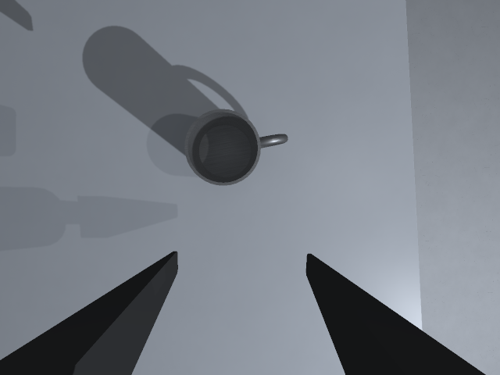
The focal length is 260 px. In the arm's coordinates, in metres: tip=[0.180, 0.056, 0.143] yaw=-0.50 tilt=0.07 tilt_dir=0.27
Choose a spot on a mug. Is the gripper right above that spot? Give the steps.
Mug: at (225, 147)
Spot straight below the gripper: (236, 210)
Offset right in the picture ≈ -0.017 m
Offset up in the picture ≈ 0.085 m
Picture right, in the arm's axes = (cos(yaw), sin(yaw)) = (cos(-0.50), sin(-0.50)) = (0.878, -0.479)
Picture up, in the arm's axes = (-sin(yaw), cos(yaw)) = (0.479, 0.878)
Move = offset right * picture right + offset up * picture up = -0.017 * (0.878, -0.479) + 0.085 * (0.479, 0.878) = (0.026, 0.083) m
New position = tip + move = (0.180, 0.056) + (0.026, 0.083) = (0.206, 0.139) m
Distance to move = sqrt(0.026^2 + 0.083^2) = 0.087 m
Lined up (within 0.02 m)? 0.087 >= 0.02, so no
